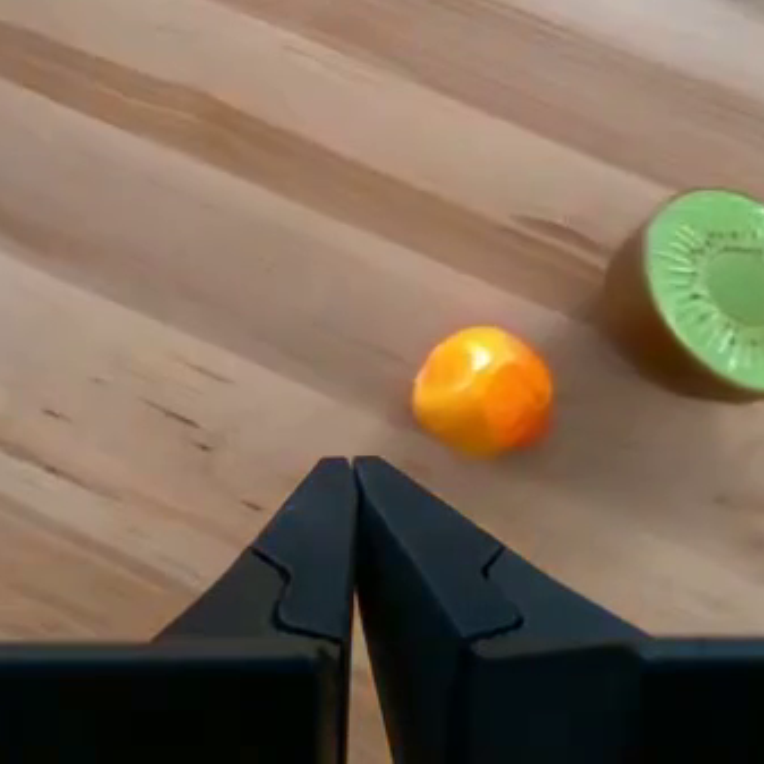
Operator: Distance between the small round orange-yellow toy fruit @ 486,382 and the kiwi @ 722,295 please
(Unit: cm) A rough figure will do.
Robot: That's roughly 5 centimeters.
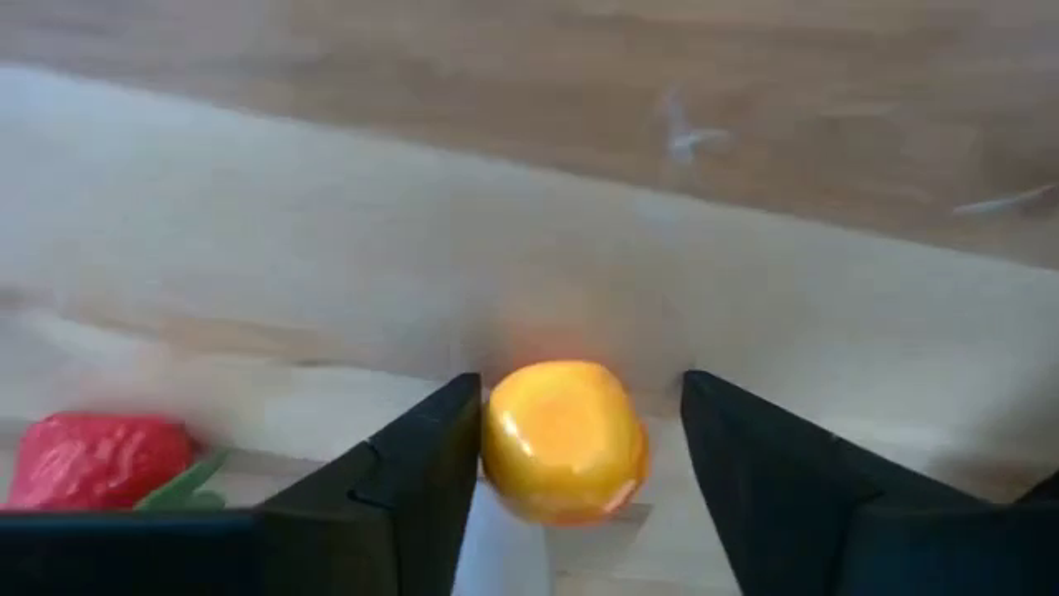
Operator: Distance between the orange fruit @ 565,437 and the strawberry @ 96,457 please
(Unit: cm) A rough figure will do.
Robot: That's roughly 10 centimeters.
